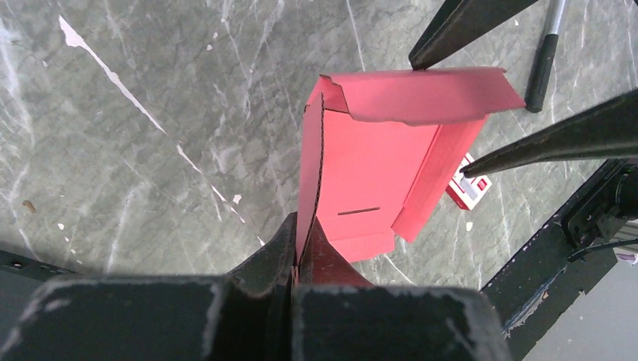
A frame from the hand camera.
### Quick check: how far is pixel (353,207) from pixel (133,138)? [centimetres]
17 centimeters

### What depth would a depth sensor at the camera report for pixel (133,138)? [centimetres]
25 centimeters

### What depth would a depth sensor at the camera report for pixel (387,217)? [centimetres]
24 centimeters

